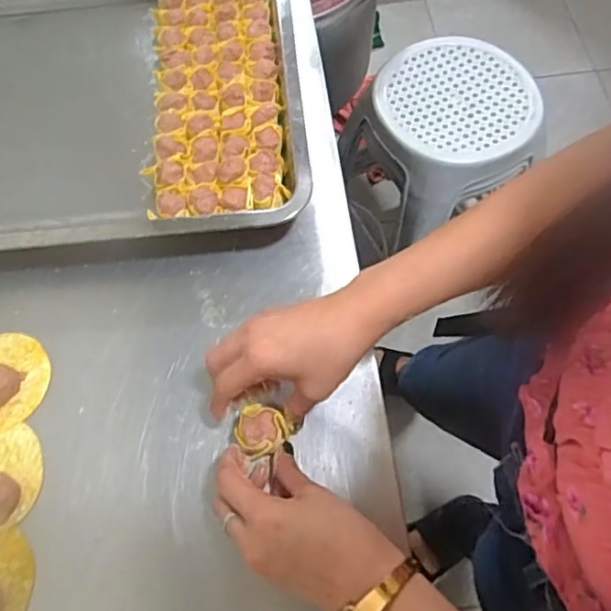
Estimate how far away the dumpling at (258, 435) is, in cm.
43.6
